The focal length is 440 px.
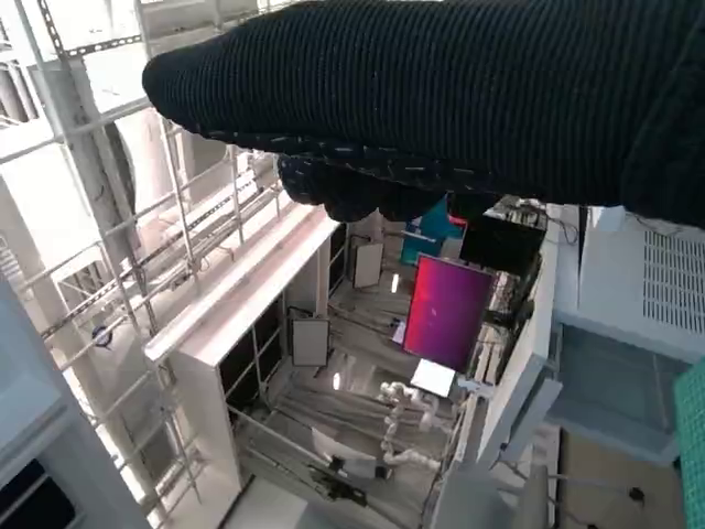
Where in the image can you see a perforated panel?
[650, 277]

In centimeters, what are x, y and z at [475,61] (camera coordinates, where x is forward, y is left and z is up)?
(6.1, -1.7, 2.8)

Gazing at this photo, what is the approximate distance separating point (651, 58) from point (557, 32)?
0.012 m

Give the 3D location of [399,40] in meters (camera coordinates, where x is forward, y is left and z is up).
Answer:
(0.065, -0.007, 0.033)

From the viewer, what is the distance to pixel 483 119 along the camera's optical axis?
0.206ft

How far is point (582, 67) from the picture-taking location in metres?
0.057

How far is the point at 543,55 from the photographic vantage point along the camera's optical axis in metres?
0.058

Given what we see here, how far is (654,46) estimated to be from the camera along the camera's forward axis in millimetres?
52

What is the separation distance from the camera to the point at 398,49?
0.213 feet

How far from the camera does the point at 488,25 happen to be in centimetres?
6.1

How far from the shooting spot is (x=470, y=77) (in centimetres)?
6.2

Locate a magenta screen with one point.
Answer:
(446, 314)

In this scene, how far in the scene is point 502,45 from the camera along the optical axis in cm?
6.0
